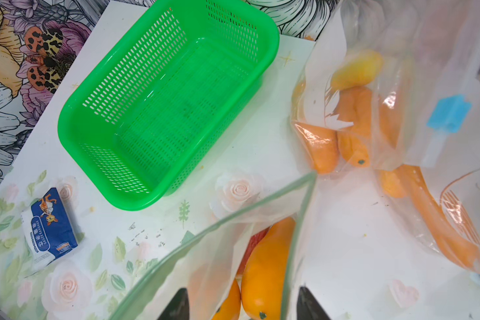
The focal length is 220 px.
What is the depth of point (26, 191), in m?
0.475
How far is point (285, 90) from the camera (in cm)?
42.3
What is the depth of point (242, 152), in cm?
40.8
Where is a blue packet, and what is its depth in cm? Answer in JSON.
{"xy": [48, 228], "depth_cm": 40.8}
